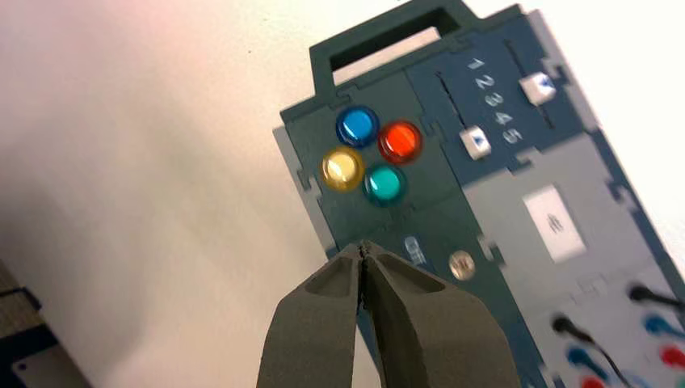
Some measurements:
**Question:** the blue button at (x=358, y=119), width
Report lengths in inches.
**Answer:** 1.2 inches

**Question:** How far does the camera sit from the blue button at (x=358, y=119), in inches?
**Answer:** 9.8 inches

